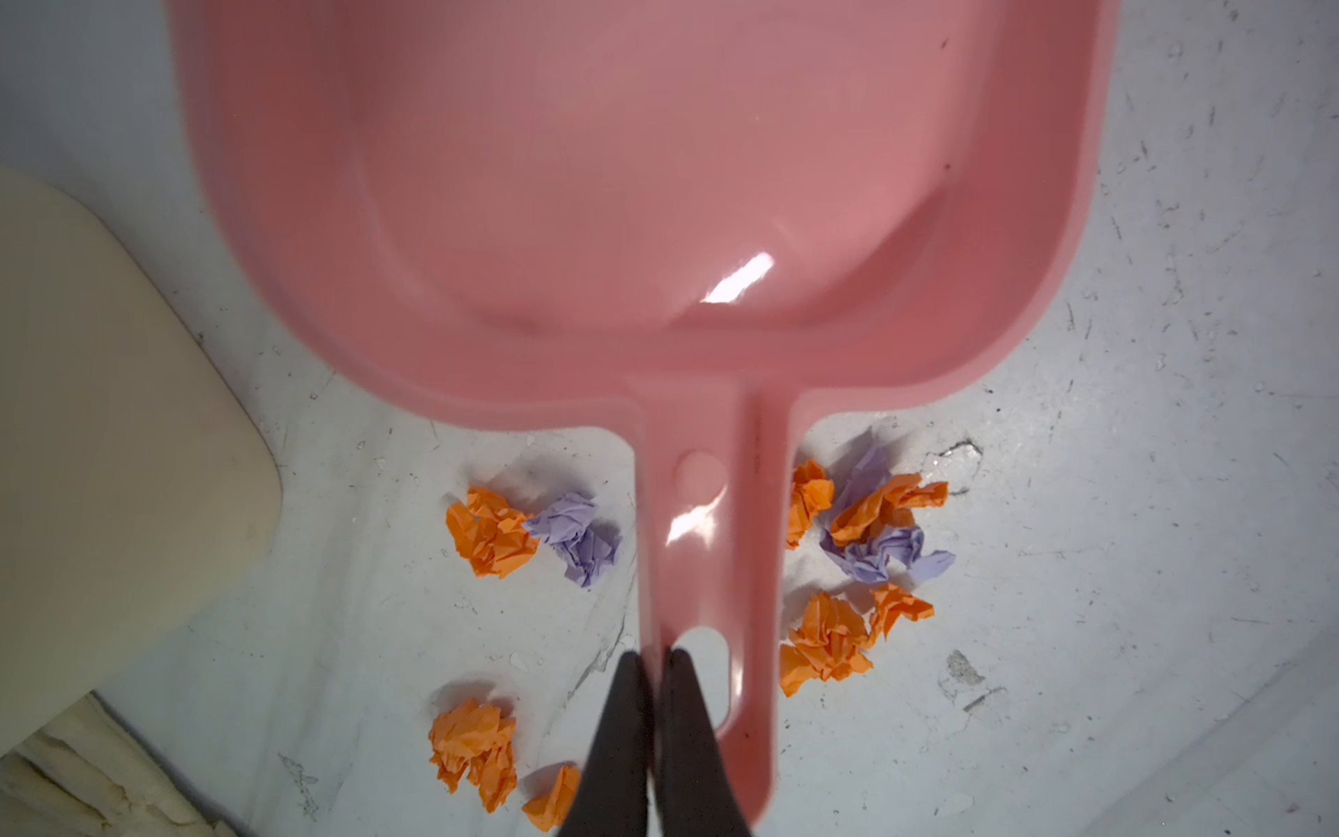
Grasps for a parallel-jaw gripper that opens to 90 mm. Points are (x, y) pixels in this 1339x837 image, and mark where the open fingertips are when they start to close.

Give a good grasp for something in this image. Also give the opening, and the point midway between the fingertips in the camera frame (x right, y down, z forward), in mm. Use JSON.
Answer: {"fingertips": [[531, 439], [623, 614]], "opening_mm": 81, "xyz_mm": [-32, 45, 194]}

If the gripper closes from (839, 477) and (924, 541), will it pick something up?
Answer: Yes

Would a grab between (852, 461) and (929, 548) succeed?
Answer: Yes

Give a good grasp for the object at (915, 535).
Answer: [[869, 414], [886, 603]]

